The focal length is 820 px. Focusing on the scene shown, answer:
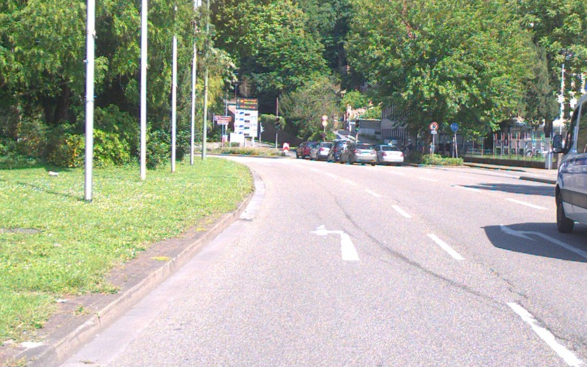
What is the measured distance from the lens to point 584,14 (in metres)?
70.2

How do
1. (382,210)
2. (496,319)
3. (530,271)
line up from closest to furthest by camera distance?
(496,319) → (530,271) → (382,210)

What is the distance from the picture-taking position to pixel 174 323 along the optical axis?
23.1 ft

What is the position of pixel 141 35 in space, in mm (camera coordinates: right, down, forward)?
(-4901, -4582, 26814)

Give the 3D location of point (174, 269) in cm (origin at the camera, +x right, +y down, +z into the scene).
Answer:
(-135, 94, 956)

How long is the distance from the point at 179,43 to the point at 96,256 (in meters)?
22.9

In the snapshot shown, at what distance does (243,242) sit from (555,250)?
4666mm

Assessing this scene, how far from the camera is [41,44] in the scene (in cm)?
2747

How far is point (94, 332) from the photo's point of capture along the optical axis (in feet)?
21.5

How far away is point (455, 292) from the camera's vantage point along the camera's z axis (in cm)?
835

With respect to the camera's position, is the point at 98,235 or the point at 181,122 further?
the point at 181,122

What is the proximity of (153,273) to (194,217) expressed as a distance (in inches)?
217

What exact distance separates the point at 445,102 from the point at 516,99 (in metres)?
11.8

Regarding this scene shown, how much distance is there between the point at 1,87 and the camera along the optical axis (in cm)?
2969

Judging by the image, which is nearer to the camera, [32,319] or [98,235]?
[32,319]

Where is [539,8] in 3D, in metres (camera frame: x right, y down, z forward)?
(23.36, -15.84, 75.51)

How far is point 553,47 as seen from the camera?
70.5 m

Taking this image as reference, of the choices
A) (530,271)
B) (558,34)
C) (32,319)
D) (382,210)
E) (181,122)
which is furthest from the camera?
(558,34)

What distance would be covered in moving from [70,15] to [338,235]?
46.6 feet

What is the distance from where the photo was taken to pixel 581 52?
229ft

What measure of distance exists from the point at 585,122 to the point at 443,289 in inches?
207

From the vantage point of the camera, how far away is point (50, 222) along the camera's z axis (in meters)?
12.0

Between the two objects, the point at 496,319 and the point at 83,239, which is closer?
the point at 496,319
